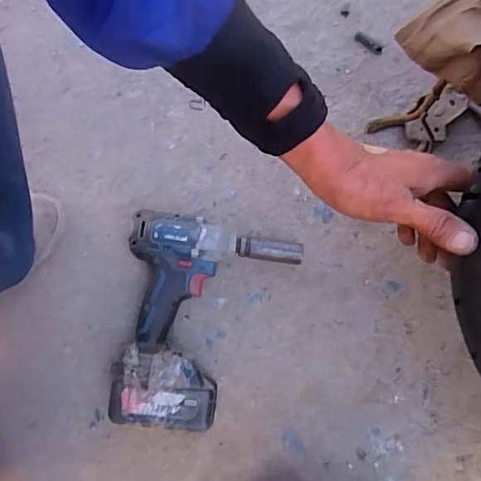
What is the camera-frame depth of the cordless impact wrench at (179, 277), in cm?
57.2
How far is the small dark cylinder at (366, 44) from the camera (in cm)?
69.3
